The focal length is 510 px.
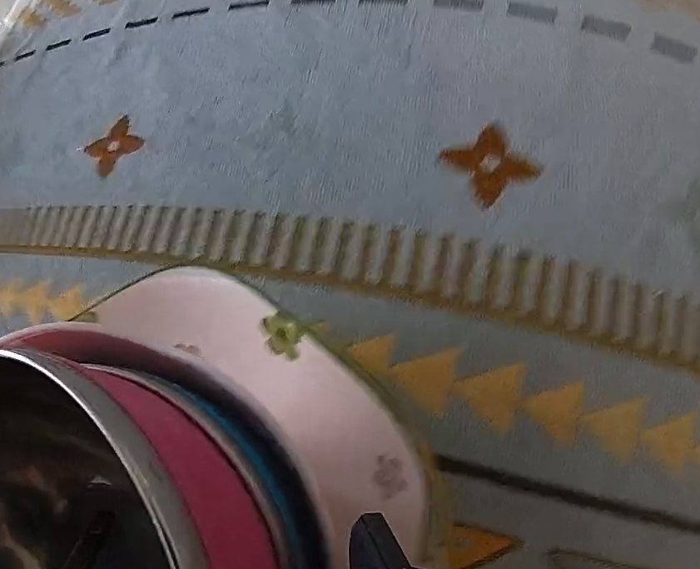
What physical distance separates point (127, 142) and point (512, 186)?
0.652ft

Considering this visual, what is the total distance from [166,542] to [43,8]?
448 millimetres

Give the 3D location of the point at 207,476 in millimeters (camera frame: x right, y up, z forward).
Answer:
(-24, -33, 81)

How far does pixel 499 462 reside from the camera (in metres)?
0.178

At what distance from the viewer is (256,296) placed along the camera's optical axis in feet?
0.529

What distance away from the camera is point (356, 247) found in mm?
214

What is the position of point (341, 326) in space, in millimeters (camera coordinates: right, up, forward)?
(-3, -17, 205)

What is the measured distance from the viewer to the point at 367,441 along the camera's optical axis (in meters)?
0.140

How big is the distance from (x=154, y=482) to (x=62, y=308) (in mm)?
209

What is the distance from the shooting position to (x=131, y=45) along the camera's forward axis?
0.941 ft

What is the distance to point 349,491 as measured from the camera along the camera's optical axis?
13.7cm

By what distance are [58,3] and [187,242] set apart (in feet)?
0.935

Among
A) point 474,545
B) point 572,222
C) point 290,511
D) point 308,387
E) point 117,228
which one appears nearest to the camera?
point 290,511

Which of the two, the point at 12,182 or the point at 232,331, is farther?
the point at 12,182

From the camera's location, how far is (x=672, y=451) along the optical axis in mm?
165

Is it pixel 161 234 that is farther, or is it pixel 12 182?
pixel 12 182

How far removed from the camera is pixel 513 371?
187 millimetres

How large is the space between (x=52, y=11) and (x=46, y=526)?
0.402 meters

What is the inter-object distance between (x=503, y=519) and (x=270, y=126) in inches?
7.86

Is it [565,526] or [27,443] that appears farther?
[565,526]

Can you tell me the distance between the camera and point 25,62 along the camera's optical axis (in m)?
0.317

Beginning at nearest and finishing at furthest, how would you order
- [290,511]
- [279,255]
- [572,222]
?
[290,511] < [572,222] < [279,255]

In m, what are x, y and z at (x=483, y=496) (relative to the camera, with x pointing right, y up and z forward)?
(0.052, -0.075, 0.175)
